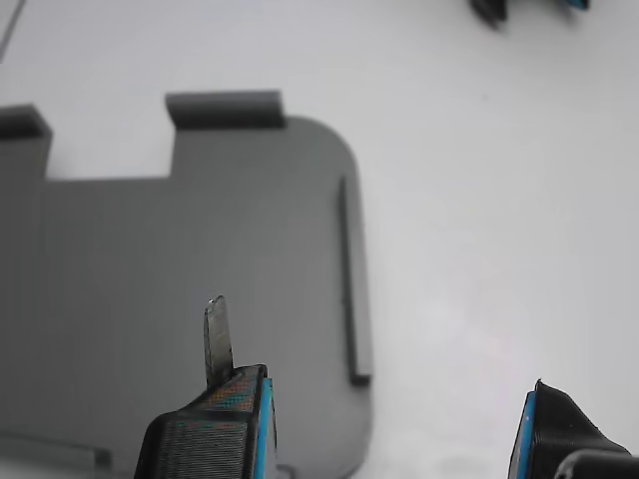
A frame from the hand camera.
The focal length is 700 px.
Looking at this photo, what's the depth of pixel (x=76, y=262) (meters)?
The camera is 0.293 metres from pixel (x=76, y=262).
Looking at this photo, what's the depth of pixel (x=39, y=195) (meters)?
The camera is 0.306 metres from pixel (x=39, y=195).
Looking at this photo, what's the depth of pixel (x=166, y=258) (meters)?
The camera is 0.292 metres from pixel (x=166, y=258).
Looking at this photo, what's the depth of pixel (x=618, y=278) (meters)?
The camera is 0.334 metres from pixel (x=618, y=278).
